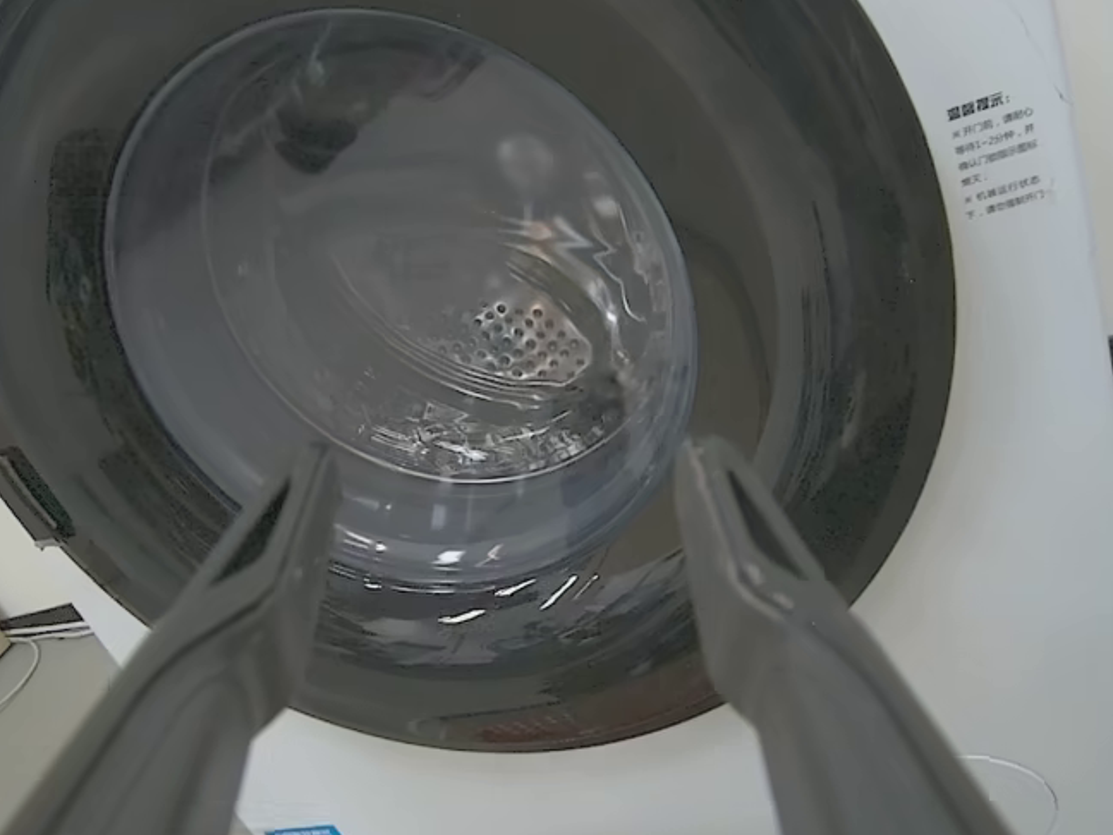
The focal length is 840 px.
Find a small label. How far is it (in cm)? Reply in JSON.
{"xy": [995, 124], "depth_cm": 31.4}
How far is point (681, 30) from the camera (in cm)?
30.1
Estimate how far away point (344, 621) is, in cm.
48.1
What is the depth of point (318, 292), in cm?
44.7
